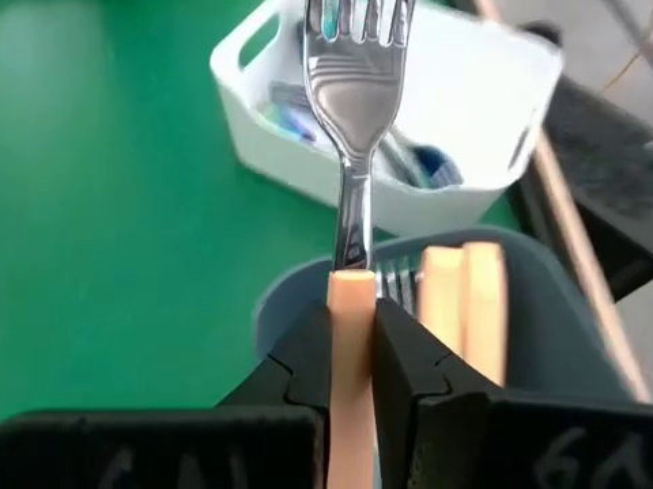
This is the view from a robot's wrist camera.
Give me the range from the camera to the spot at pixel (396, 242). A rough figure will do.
22 cm
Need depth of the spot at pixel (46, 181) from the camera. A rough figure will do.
32 cm
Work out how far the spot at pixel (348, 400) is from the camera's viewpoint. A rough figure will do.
10 cm
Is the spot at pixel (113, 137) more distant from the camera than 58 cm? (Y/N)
N
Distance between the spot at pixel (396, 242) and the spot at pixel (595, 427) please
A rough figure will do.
18 cm
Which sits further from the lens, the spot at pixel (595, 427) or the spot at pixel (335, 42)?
the spot at pixel (335, 42)
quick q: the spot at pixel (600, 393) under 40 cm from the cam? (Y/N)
Y
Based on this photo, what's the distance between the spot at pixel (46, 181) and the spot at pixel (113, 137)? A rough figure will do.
6 cm
